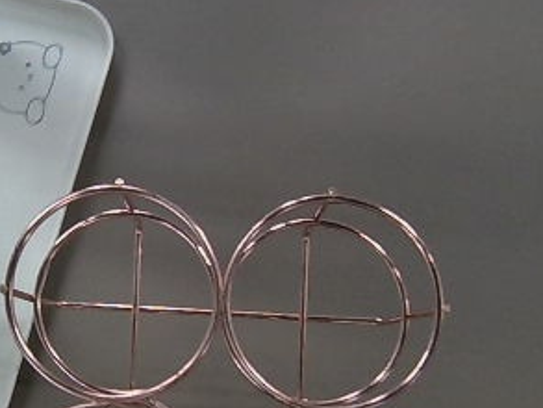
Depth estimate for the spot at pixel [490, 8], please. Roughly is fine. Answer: 62 cm.
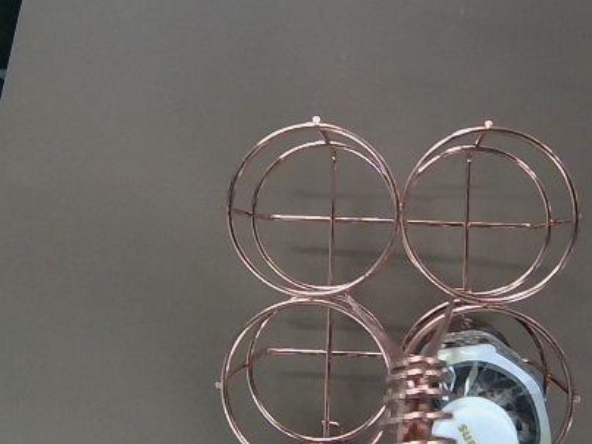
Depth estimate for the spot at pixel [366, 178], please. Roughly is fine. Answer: 48 cm.
